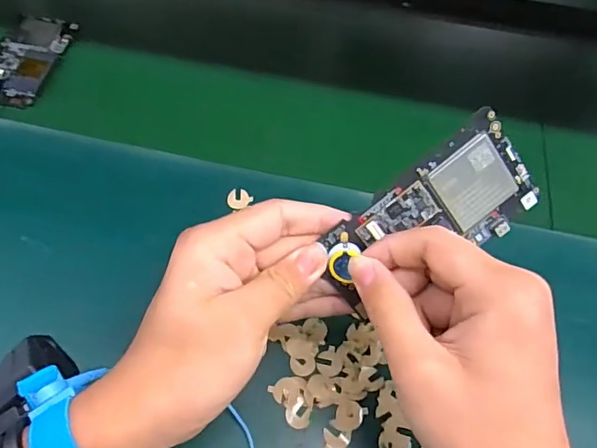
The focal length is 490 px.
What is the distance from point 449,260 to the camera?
22.5 cm

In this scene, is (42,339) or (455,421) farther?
(42,339)

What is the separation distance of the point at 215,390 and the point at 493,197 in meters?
0.181

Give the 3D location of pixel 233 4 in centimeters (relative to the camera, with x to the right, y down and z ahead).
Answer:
(-12.4, -42.0, 93.1)

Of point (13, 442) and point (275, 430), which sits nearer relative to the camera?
point (13, 442)

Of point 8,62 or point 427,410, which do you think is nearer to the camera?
point 427,410

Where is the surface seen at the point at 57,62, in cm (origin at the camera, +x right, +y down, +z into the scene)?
(-23.8, -15.9, 48.1)

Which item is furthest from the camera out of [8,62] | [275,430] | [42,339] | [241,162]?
[241,162]

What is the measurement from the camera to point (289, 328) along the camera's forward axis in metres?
0.344

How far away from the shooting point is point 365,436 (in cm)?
31.2

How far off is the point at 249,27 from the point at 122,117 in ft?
1.560

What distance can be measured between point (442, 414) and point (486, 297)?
0.053 metres

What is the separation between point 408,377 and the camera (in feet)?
0.704

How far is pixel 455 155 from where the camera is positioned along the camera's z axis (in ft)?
0.868

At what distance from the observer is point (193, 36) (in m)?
0.929

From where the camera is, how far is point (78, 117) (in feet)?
1.693

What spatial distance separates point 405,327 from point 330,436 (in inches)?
5.02

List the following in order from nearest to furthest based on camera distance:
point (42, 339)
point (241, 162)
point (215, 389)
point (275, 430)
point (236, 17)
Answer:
point (215, 389) < point (42, 339) < point (275, 430) < point (241, 162) < point (236, 17)

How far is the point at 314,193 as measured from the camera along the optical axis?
0.402m

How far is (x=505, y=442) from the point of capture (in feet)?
0.656

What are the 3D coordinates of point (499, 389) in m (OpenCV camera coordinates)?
(0.083, 0.068, 0.201)

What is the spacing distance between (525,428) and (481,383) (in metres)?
0.025

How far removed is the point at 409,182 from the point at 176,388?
0.517 feet
